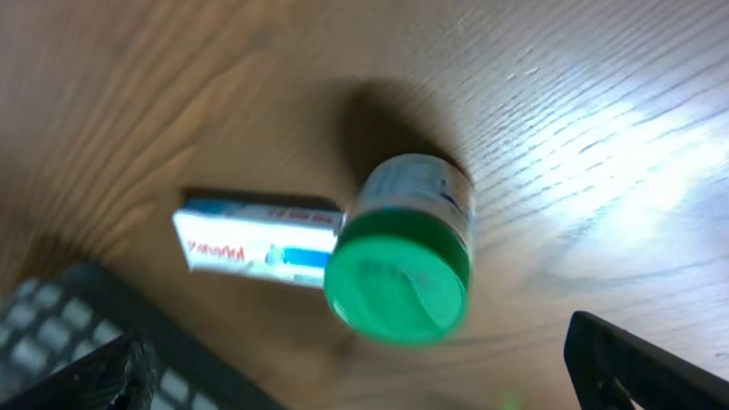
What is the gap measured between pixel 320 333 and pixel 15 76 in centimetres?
31.0

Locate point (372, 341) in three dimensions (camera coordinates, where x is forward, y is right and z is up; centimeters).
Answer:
(34.1, 0.7, -11.5)

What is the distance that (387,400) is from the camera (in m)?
0.382

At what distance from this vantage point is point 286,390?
42.0cm

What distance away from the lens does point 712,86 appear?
0.183 metres

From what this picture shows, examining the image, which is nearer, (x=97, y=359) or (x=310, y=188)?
(x=97, y=359)

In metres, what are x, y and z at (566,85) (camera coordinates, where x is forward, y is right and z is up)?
(0.198, 0.097, 0.058)

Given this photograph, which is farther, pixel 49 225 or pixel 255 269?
pixel 49 225

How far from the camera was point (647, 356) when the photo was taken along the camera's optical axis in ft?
0.238

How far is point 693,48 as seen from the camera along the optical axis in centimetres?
17.8

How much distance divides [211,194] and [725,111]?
302 millimetres

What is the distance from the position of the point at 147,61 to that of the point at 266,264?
0.153 meters

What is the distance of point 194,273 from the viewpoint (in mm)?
358

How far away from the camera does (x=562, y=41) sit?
189mm

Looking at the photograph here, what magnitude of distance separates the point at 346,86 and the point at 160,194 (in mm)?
185

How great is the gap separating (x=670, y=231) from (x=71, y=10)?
0.379m

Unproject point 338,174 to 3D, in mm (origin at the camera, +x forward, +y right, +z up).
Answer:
(260, -17, 20)

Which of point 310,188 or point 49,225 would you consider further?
point 49,225

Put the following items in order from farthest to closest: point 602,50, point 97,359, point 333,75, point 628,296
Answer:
point 628,296 > point 333,75 > point 602,50 > point 97,359

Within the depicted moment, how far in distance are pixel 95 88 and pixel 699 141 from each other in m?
0.362

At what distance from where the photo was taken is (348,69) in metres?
0.223

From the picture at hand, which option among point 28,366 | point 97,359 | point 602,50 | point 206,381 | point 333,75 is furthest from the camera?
point 206,381

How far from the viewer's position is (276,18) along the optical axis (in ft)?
0.716
